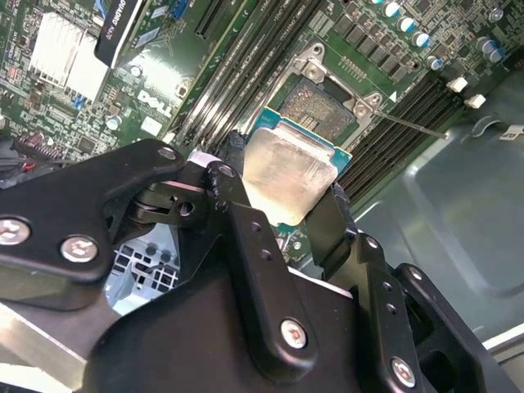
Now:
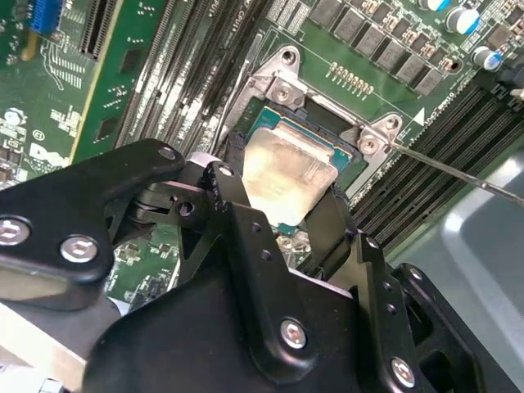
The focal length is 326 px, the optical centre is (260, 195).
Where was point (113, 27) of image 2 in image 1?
[232, 22]
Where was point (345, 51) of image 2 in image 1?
[351, 50]
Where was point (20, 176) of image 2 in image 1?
[126, 112]
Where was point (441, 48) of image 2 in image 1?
[408, 54]
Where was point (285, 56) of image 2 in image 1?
[315, 49]
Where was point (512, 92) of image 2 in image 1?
[447, 84]
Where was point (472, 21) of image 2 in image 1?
[425, 40]
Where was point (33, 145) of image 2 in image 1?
[141, 91]
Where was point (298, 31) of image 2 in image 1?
[325, 35]
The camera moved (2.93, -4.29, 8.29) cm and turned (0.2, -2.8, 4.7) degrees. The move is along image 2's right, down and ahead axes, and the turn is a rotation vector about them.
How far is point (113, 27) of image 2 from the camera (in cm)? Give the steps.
In image 1: (232, 22)
Lens distortion: small
Corrected for the turn = (232, 22) rotated by (-0.2, 2.8, -4.7) degrees = (234, 26)
Disparity in x = 234 − 113 = 121 px
Pixels from centre = 234 − 260 = -26 px
Depth = (focal length × move right − pixels from centre × move ahead) / disparity = (326 × 2.93 − (-26) × 8.29) / 121 = (955.18 − (-215.54)) / 121 = 1170.72 / 121 = 9.7 cm
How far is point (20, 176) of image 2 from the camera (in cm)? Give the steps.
In image 1: (126, 112)
Lens distortion: small
Corrected for the turn = (126, 112) rotated by (-0.2, 2.8, -4.7) degrees = (138, 125)
Disparity in x = 138 − 20 = 118 px
Pixels from centre = 138 − 260 = -122 px
Depth = (focal length × move right − pixels from centre × move ahead) / disparity = (326 × 2.93 − (-122) × 8.29) / 118 = (955.18 − (-1011.38)) / 118 = 1966.56 / 118 = 16.7 cm
